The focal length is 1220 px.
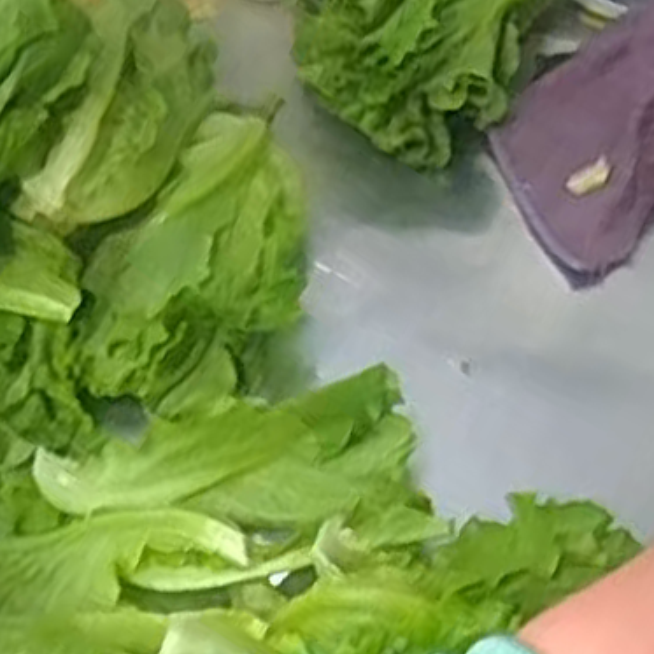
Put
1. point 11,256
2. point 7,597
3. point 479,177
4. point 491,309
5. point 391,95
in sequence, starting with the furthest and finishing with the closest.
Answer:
point 491,309 → point 479,177 → point 391,95 → point 11,256 → point 7,597

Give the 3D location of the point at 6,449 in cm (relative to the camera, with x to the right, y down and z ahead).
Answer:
(-15.0, 5.8, 56.6)

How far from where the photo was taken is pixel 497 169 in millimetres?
702

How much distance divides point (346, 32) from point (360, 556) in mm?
306

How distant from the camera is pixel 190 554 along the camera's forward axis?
514mm

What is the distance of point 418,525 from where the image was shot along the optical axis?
50.4 cm

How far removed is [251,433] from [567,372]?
2.579ft

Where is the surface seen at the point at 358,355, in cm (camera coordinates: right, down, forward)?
(3.5, 3.2, 135.3)

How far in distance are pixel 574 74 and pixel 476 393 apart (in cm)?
66.8

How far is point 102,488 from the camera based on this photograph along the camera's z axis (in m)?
0.546

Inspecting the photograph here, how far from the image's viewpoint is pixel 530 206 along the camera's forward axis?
673 millimetres

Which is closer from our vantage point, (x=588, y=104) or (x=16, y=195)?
(x=16, y=195)

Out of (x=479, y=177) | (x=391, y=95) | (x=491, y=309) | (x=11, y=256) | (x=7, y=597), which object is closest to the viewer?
(x=7, y=597)

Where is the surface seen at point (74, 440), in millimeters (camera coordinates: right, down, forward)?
(-122, 55, 585)

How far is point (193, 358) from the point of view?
59.0 centimetres

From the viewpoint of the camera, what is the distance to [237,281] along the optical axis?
611 millimetres

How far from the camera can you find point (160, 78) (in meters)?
0.636

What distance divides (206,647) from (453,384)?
2.911 ft

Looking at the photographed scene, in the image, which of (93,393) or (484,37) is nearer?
(93,393)

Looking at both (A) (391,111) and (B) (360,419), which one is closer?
(B) (360,419)

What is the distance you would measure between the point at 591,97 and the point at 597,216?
0.226 feet

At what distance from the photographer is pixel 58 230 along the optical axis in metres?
0.580

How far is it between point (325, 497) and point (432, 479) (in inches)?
32.53
